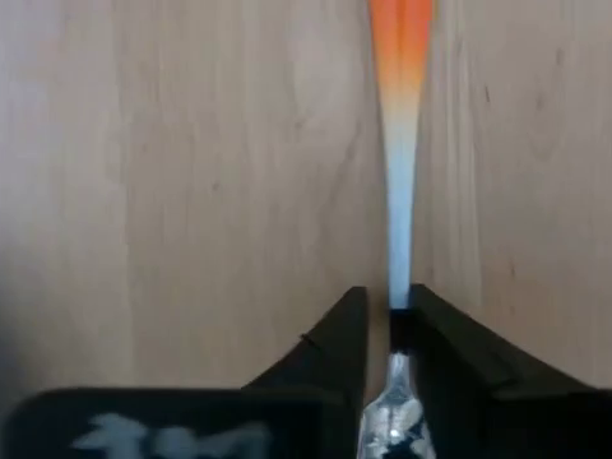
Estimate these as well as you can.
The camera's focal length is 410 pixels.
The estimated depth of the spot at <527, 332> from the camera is 3.9 inches.
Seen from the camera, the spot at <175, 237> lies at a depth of 4.2 inches.
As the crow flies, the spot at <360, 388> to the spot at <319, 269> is 1.3 inches.
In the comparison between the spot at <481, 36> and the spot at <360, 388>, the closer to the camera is the spot at <360, 388>.
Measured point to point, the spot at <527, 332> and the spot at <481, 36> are 2.9 inches apart.
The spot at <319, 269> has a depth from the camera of 4.0 inches.
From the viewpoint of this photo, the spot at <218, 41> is 4.1 inches away.
